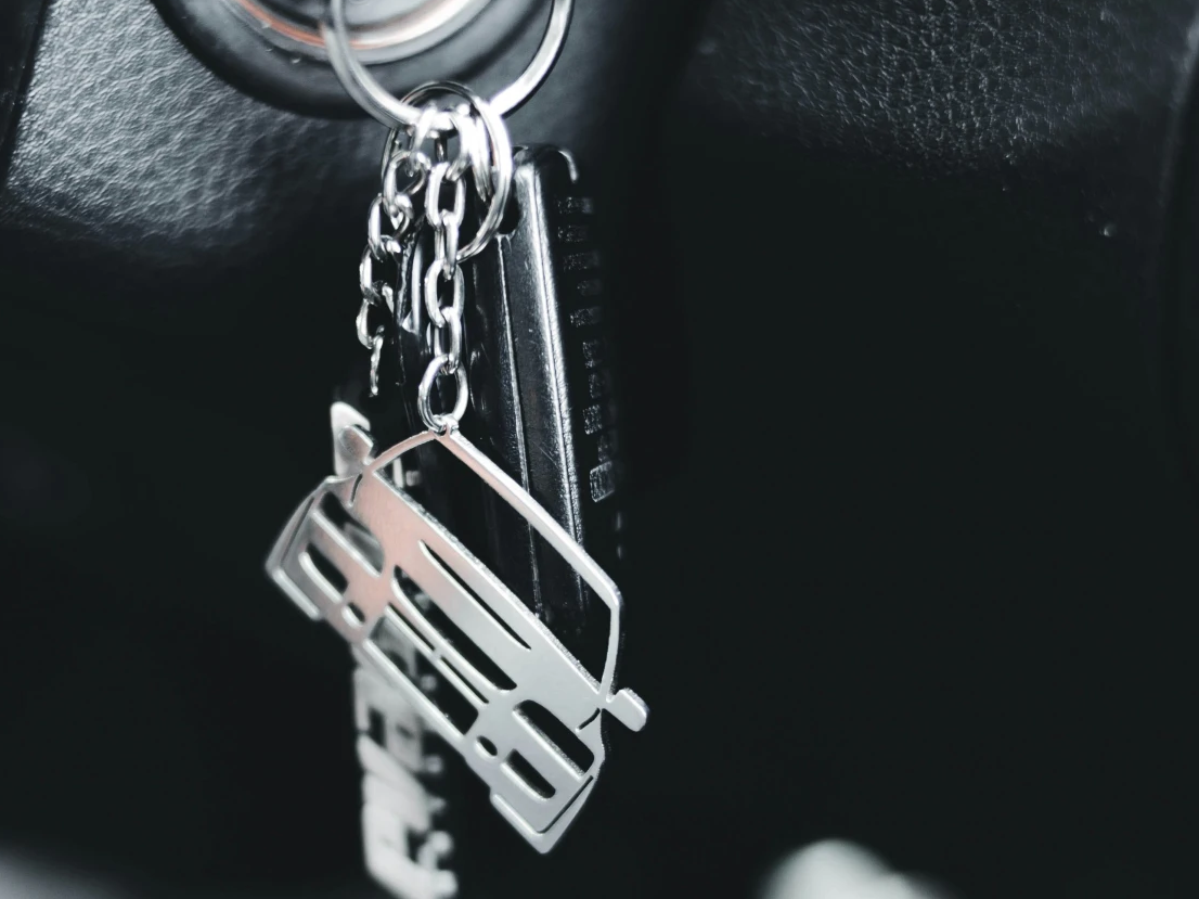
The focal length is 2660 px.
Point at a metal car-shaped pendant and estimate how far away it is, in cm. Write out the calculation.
Location: (456, 624)
Endpoints: (334, 405), (589, 787)
Apparent size = sqrt((589 - 334)**2 + (787 - 405)**2) = 459 px
Real size ~ 5.1 cm
Distance from the camera = focal length * real size / apparent size = 2660 * 5.1 / 459 = 29.6 cm
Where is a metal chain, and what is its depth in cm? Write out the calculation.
Location: (434, 239)
Endpoints: (418, 418), (454, 87)
Apparent size = sqrt((454 - 418)**2 + (418 - 87)**2) = 333 px
Real size ~ 3.6 cm
Distance from the camera = focal length * real size / apparent size = 2660 * 3.6 / 333 = 28.8 cm
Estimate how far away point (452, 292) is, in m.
0.284
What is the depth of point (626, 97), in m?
0.300
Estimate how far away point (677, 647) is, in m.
0.345
